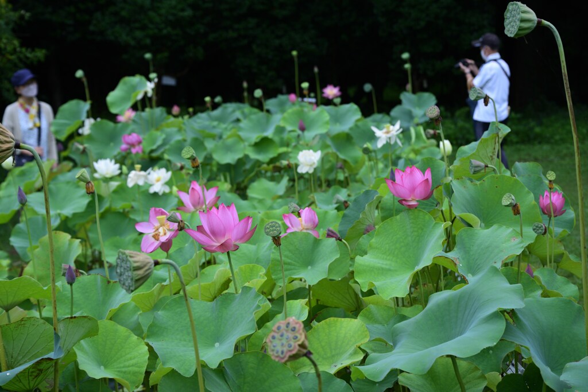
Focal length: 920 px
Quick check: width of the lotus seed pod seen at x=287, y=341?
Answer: 0.10 meters
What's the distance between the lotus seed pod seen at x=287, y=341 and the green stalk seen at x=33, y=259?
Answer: 1.57 meters
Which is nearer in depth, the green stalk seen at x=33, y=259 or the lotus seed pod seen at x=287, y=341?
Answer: the lotus seed pod
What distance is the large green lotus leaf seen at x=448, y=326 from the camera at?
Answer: 2.53 meters
